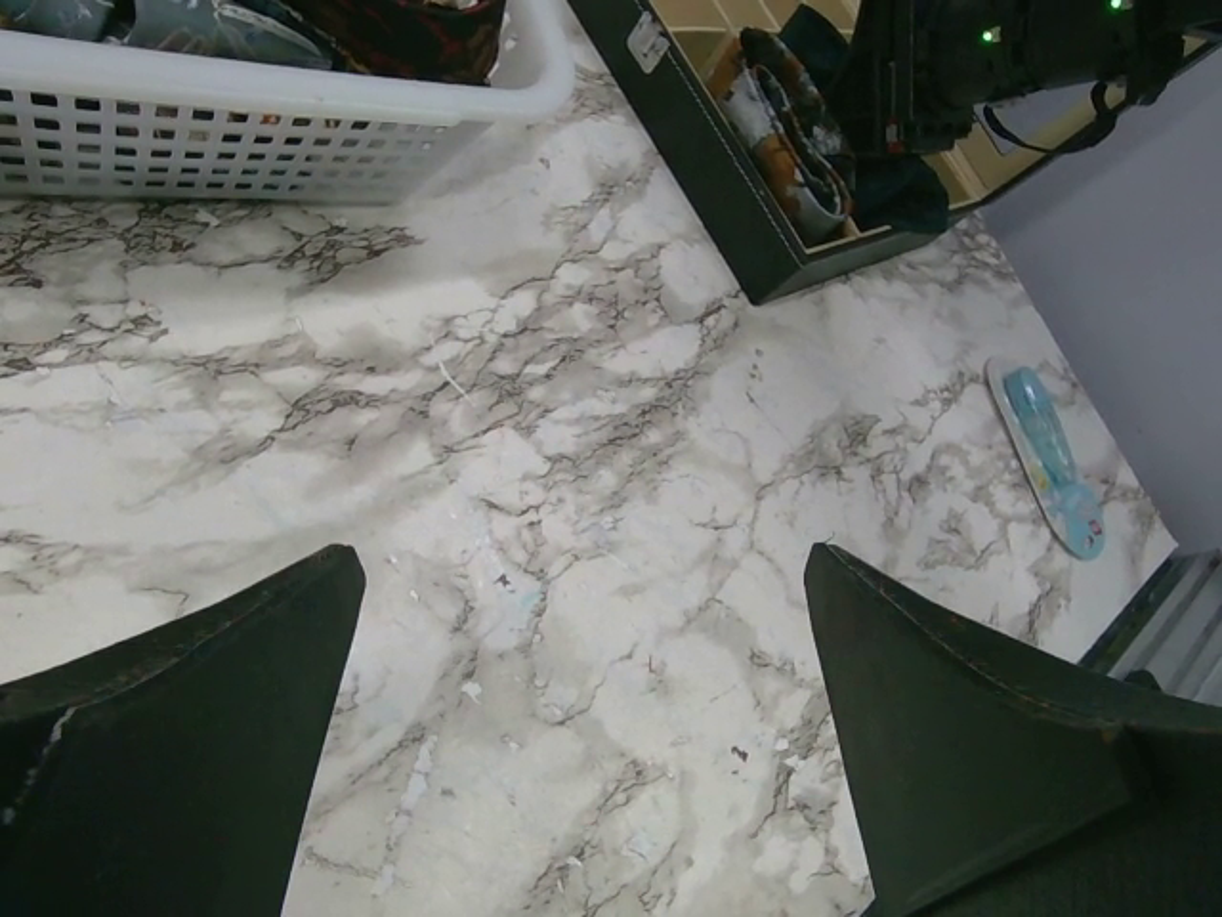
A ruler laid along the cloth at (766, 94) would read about 120mm.
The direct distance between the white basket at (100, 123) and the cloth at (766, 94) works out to 345mm.
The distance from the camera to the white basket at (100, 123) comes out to 232mm.
